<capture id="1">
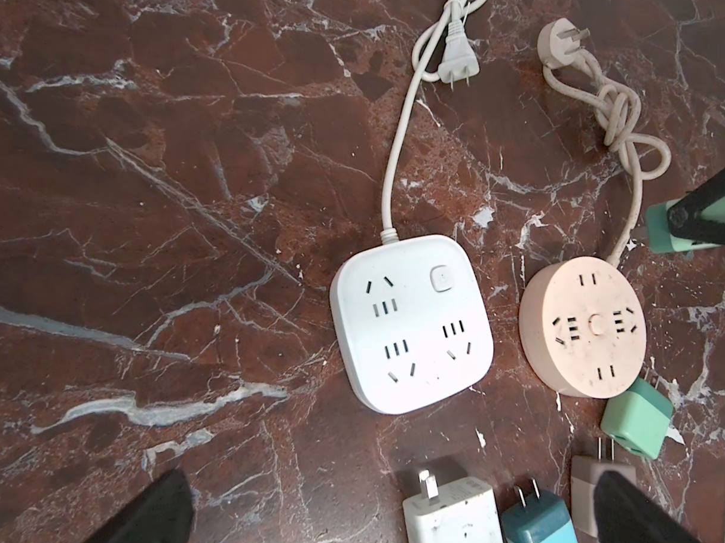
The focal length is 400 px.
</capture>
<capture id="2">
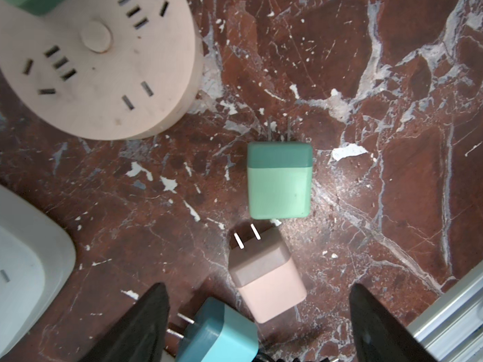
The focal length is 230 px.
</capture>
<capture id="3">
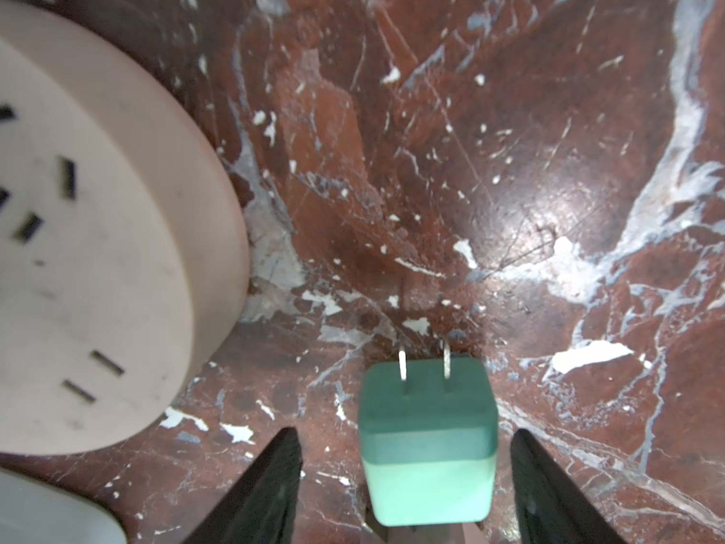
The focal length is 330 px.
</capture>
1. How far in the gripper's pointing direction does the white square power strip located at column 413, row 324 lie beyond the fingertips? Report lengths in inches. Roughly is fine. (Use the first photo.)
6
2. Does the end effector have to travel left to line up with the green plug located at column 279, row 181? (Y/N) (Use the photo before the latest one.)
N
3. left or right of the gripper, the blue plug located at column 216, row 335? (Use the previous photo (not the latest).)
left
